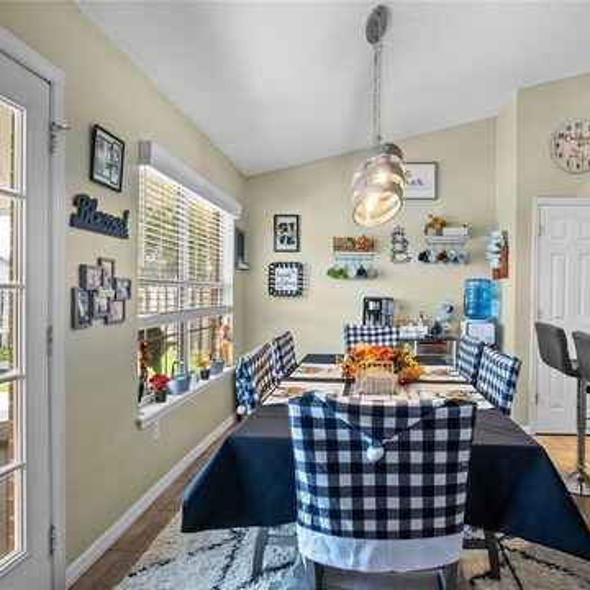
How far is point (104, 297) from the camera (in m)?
2.18
